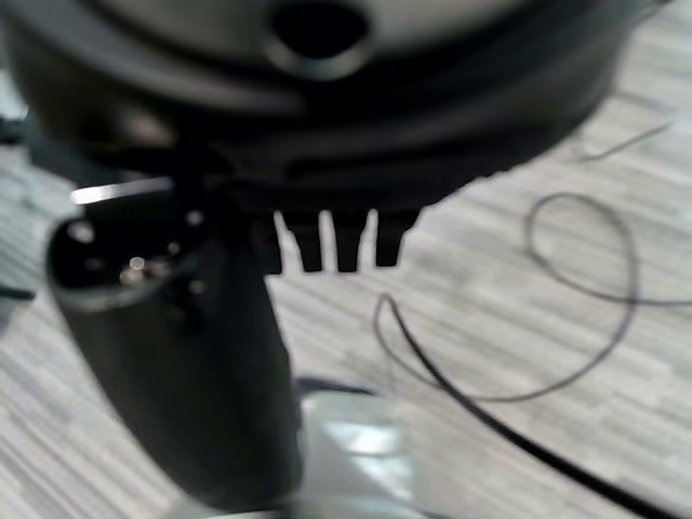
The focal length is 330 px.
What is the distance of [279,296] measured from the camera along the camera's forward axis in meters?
0.74

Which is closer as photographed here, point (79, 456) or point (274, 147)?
point (274, 147)

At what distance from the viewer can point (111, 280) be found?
6.2 cm

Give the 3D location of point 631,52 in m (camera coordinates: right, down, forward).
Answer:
(0.620, -0.471, 0.688)

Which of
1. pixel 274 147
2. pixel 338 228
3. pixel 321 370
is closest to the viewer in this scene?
pixel 274 147

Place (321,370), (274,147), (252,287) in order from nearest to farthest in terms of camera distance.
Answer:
1. (274,147)
2. (252,287)
3. (321,370)

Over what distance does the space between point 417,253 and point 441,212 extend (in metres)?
0.11

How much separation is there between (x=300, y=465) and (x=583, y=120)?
0.414ft

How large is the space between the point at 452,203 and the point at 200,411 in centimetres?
74.2

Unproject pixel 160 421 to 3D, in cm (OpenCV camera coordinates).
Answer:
(-4.3, 3.5, 7.6)

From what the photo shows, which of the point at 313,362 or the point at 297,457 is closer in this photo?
the point at 297,457

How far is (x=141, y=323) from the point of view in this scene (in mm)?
60

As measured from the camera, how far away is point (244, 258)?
0.07 m

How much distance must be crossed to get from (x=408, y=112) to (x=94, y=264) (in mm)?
64

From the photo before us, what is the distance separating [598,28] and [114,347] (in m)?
0.10

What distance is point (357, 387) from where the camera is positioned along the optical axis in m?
0.65

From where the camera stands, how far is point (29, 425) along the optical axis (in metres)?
0.82

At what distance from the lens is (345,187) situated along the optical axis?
0.210ft

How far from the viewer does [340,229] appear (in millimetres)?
107

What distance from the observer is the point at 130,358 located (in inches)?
2.53

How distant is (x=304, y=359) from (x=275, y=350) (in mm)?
629

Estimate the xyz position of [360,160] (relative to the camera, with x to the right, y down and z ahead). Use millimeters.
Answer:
(3, -20, 58)

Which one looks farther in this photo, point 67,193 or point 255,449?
point 67,193
